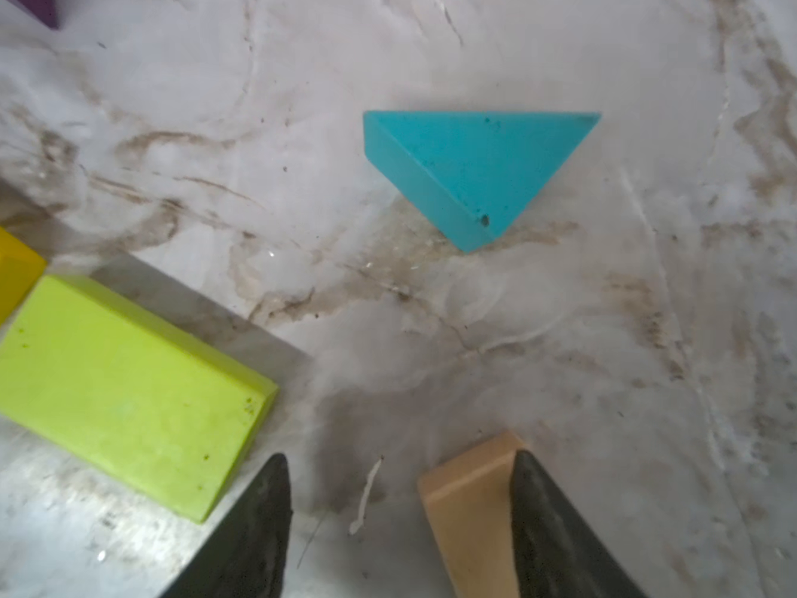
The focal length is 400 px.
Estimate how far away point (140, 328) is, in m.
0.095
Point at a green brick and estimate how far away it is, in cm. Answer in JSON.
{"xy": [93, 374], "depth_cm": 9.2}
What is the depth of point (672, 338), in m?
0.120
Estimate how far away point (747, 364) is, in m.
0.121
